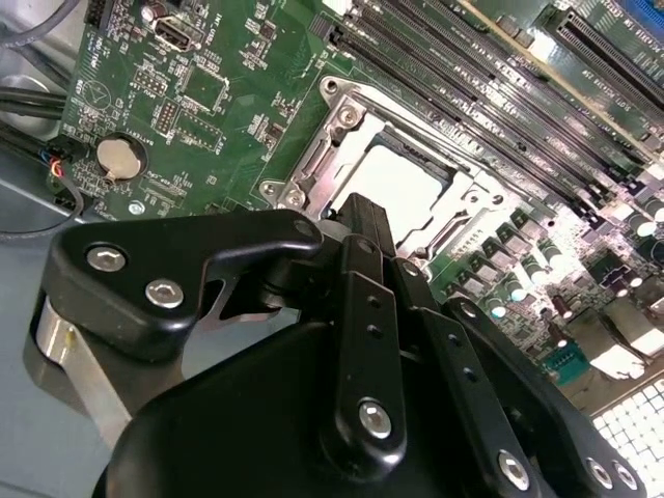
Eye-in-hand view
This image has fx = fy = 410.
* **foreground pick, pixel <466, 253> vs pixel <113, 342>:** Pixel <113, 342>.
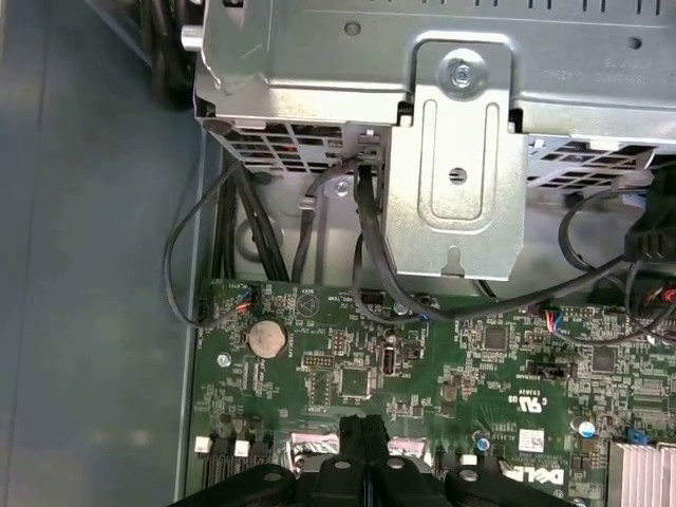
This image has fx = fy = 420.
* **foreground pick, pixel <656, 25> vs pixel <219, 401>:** Pixel <656, 25>.
